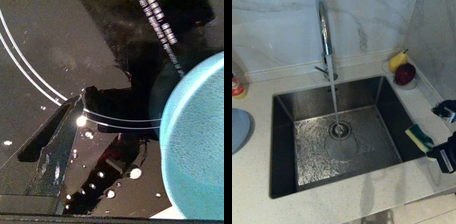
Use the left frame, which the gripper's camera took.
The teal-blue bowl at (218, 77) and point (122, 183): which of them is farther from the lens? Point (122, 183)
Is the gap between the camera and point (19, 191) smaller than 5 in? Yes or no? Yes
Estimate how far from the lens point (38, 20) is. About 125 mm
